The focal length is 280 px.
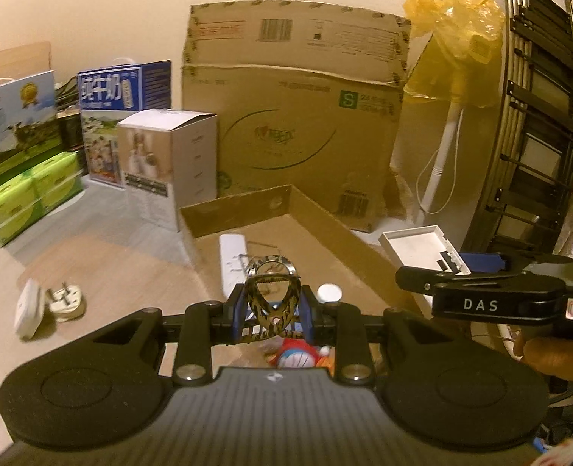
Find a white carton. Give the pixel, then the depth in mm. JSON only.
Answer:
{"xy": [172, 168], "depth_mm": 395}

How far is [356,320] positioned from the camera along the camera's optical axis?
0.092m

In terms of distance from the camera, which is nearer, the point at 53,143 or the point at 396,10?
the point at 53,143

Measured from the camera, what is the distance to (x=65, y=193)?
0.477 metres

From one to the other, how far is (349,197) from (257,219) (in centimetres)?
16.8

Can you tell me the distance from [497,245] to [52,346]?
1.254 metres

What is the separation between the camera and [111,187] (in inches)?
21.83

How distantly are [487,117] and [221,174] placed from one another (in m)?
0.993

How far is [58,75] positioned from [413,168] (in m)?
2.021

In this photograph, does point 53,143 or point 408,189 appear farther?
point 408,189

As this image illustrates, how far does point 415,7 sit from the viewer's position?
1.753 feet

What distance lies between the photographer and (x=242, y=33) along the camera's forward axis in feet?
1.263

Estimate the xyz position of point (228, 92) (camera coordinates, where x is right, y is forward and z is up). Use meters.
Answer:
(-0.100, 0.442, 0.244)

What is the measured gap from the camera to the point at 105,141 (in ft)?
1.650

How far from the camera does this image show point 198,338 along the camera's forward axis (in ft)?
0.258

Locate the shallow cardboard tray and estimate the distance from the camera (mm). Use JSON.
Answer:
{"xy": [240, 210], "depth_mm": 470}

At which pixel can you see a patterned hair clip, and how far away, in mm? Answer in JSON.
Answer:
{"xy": [272, 285], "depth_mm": 146}

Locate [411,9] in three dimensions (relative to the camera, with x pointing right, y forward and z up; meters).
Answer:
(0.369, 0.556, 0.627)

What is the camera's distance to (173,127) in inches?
14.45

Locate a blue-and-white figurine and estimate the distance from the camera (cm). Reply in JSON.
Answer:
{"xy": [301, 355], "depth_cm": 25.8}

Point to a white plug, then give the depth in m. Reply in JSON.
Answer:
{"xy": [68, 302], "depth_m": 0.274}

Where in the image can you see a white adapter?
(28, 314)

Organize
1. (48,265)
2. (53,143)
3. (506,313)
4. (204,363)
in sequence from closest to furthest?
(204,363) → (506,313) → (48,265) → (53,143)
